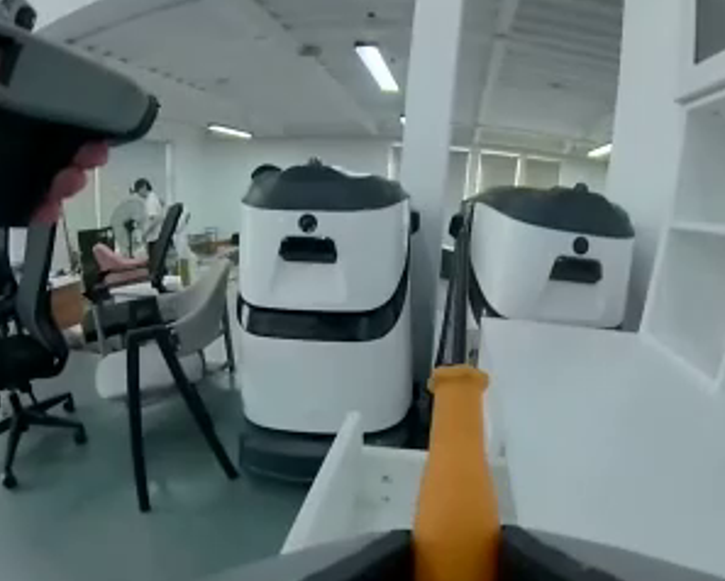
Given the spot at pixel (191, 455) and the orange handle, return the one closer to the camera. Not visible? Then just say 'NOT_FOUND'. The orange handle is closer to the camera.
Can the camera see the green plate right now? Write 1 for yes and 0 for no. 0
